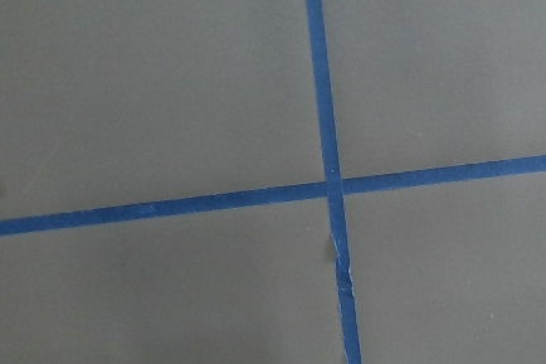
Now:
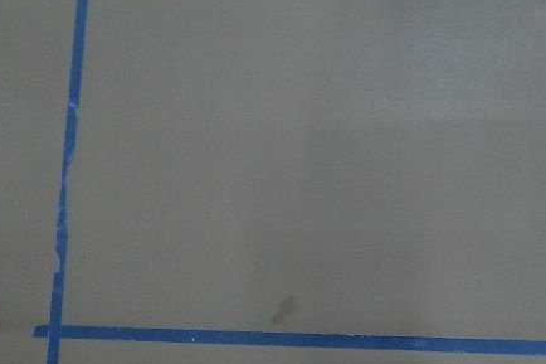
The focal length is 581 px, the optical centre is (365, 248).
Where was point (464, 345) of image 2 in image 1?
[194, 204]
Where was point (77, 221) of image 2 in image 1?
out of view
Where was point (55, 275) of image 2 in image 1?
out of view
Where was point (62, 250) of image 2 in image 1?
out of view
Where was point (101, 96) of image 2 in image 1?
out of view
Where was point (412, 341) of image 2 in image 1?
[137, 209]
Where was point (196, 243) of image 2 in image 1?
out of view
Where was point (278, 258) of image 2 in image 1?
out of view
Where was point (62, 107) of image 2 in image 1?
out of view
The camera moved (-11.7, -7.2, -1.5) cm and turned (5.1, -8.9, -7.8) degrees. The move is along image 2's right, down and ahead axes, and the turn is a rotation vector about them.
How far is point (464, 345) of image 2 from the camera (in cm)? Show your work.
In image 1: (194, 204)
Lens distortion: small
With the camera's turn undone = (194, 204) rotated by (-5.1, 8.9, 7.8) degrees = (293, 240)
Disparity in x = 293 - 464 = -171 px
Pixels from centre = 293 - 365 = -72 px
Depth = (focal length · move right - pixels from centre · move ahead) / disparity = (581 · (-11.7) - (-72) · (-1.5)) / (-171) = (-6797.7 - 108) / (-171) = -6905.7 / (-171) = 40.4 cm
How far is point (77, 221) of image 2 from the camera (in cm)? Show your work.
In image 1: out of view, so can't triangulate
Depth ≈ 45.4 cm
